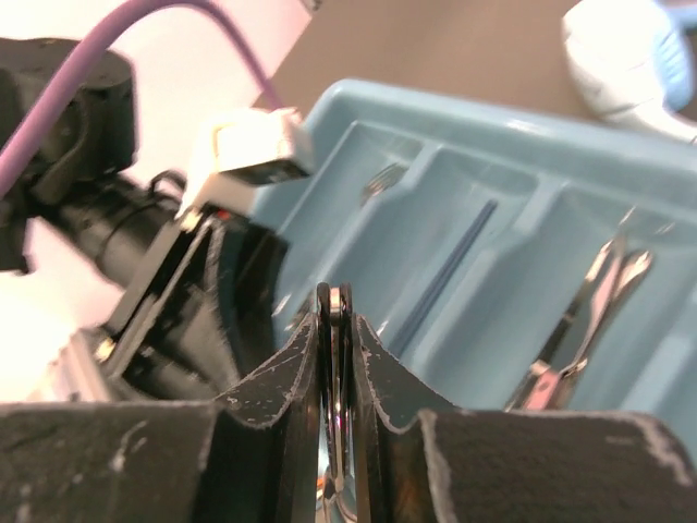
camera to the point at <672, 363> distance pls
Measure in centimeters. That's 22.6 cm.
Depth estimate for the point at <389, 298>, please. Measure in centimeters. It's 41.0 cm away.
Quick one: the point at <560, 280> or the point at <345, 389>, which is farther out from the camera? That would be the point at <560, 280>.
How far is the point at <695, 406> from where the picture was taken? Measure in centimeters. Roughly 24.6 cm from the viewpoint.
need distance the point at <571, 63> to the point at <345, 389>
Measure in centimeters. Around 35.8 cm, point to point.
please estimate depth for the point at <567, 51>
Measure in centimeters. Somewhere near 35.3 cm.
What's the distance from my viewpoint to the point at <571, 63>? Measure in centimeters. It's 35.3 cm away.
